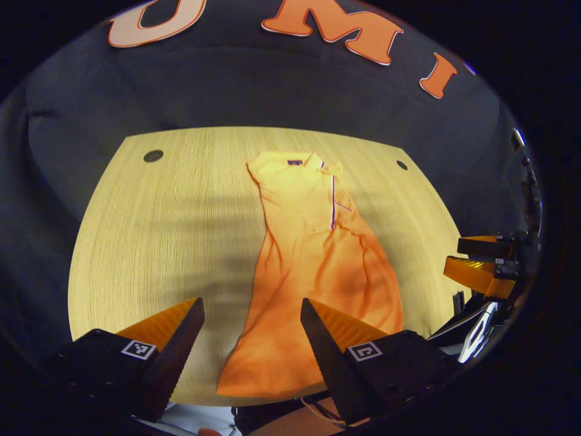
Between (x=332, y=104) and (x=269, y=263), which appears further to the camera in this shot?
(x=332, y=104)

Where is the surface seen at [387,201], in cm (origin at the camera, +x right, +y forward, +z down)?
(19.8, 35.8, -3.8)

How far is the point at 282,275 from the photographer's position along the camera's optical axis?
231mm

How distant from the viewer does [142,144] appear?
34.3cm

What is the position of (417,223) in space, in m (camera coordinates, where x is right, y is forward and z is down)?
(0.264, 0.336, 0.011)

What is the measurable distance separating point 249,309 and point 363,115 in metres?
0.67

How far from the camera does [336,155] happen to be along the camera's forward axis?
0.42m

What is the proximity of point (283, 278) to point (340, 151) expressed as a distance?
36.4 cm

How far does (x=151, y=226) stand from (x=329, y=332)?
10.73 inches

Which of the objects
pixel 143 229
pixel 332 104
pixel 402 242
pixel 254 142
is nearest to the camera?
pixel 143 229

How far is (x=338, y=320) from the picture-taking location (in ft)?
0.34

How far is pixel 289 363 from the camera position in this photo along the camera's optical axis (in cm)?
16.4

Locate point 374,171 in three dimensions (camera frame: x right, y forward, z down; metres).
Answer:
(0.205, 0.423, -0.125)

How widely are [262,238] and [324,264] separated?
0.09 m

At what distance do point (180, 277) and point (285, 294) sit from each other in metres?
0.13

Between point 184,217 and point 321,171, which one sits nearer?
point 184,217

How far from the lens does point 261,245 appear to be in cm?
25.5

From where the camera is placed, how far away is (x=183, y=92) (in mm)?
344

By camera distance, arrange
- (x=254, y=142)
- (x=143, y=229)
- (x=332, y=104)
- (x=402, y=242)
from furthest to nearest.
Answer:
(x=332, y=104), (x=254, y=142), (x=402, y=242), (x=143, y=229)

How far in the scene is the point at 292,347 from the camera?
0.584 feet

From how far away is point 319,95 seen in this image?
466 mm

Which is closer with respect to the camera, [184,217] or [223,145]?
[184,217]

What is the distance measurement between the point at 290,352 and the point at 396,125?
2.483ft
